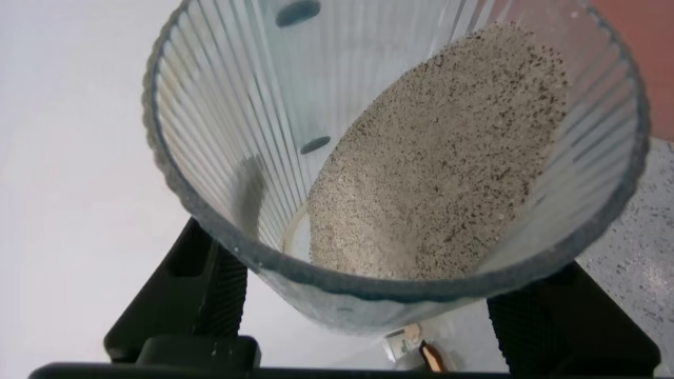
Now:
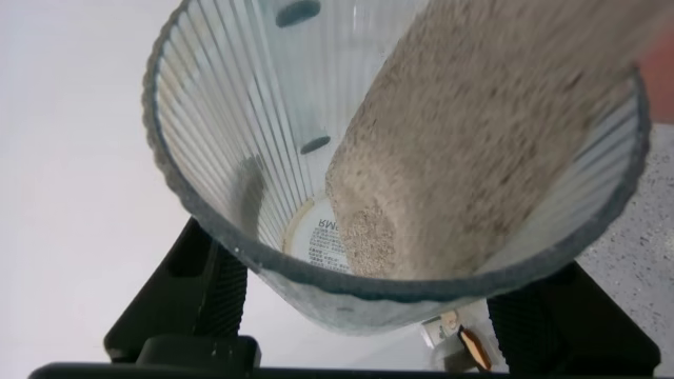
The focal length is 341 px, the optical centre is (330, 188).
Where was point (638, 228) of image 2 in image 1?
[616, 256]
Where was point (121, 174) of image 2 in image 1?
[75, 160]
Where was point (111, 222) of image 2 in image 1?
[58, 213]
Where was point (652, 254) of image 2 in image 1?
[628, 283]
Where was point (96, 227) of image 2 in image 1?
[40, 218]
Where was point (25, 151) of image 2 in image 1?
out of view
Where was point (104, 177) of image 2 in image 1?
[55, 162]
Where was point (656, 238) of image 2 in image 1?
[634, 267]
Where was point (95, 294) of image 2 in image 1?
[33, 292]
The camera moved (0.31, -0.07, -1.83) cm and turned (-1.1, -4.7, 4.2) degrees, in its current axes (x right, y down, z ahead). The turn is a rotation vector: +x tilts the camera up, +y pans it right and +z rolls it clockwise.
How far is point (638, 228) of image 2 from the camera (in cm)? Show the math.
Match in image 1: (616, 256)
Lens distortion: small
Without the rotation = (616, 256) rotated by (1.1, 4.7, -4.2) degrees = (671, 231)
Parallax in x = 671 − 638 = 33 px
Pixels from centre = 671 − 330 = 341 px
Depth = (focal length × move right − pixels from centre × move ahead) ÷ parallax = (341 × 0.31 − 341 × (-1.83)) ÷ 33 = (105.71 − (-624.03)) ÷ 33 = 729.74 ÷ 33 = 22.1 cm
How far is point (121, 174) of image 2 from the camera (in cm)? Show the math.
Match in image 1: (75, 160)
Lens distortion: small
Without the rotation = (75, 160) rotated by (1.1, 4.7, -4.2) degrees = (114, 172)
Parallax in x = 114 − 121 = -7 px, too small to triangulate
Depth ≈ 39.6 cm
